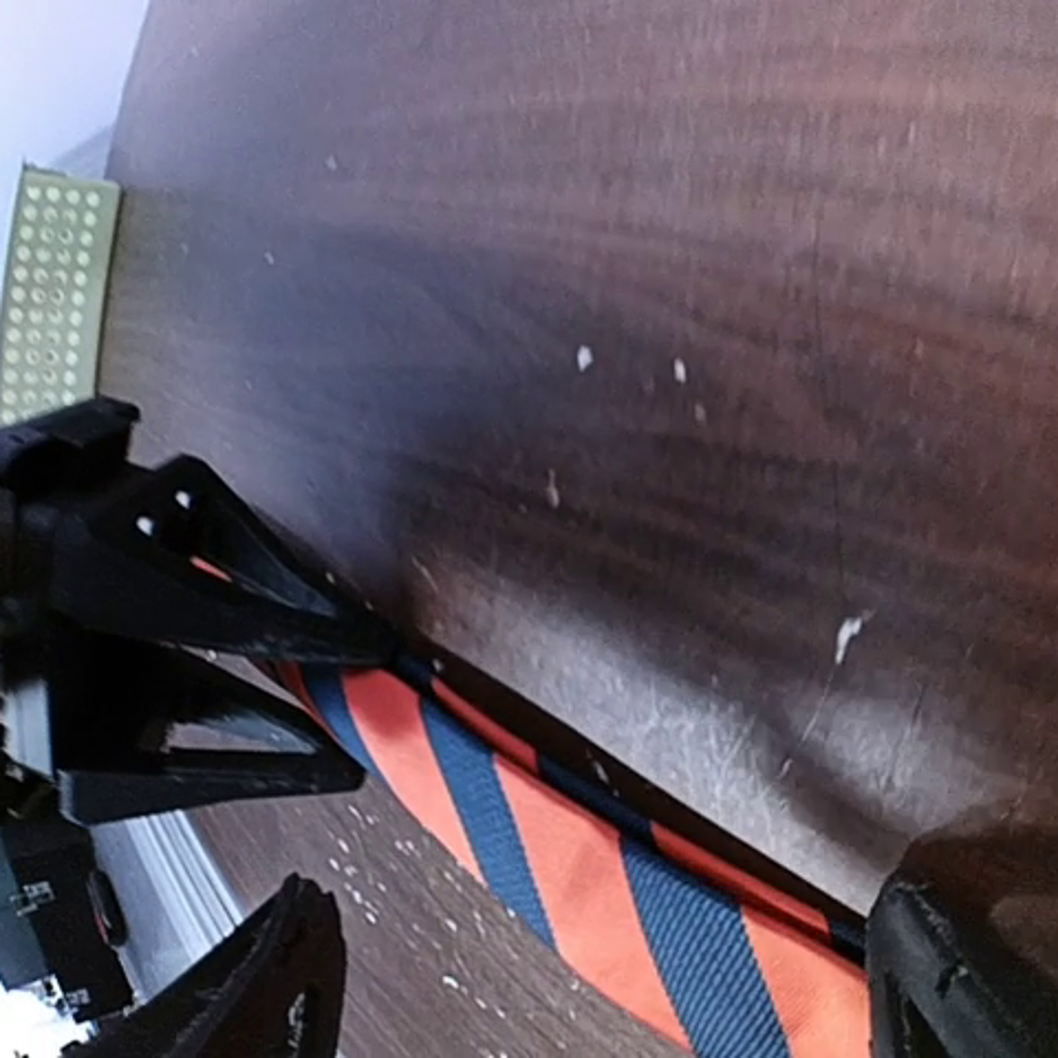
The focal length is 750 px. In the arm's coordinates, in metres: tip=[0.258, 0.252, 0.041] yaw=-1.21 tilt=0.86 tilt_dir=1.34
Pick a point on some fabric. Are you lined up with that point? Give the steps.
Fabric: pixel (732, 968)
Going straight down, the gripper lands at: (712, 865)
Error right in the image ≈ 0.007 m
Error up in the image ≈ -0.016 m
Image right, in the arm's axes = (cos(yaw), sin(yaw)) = (cos(-1.21), sin(-1.21)) = (0.353, -0.936)
Image up, in the arm's axes = (-sin(yaw), cos(yaw)) = (0.936, 0.353)
Move = error right * image right + error up * image up = 0.007 * (0.353, -0.936) + (-0.016) * (0.936, 0.353) = (-0.013, -0.012) m
New position = tip + move = (0.258, 0.252) + (-0.013, -0.012) = (0.245, 0.240) m
Length of the move = sqrt((-0.013)^2 + (-0.012)^2) = 0.018 m
Lined up (within 0.02 m)? 0.018 < 0.02, so yes
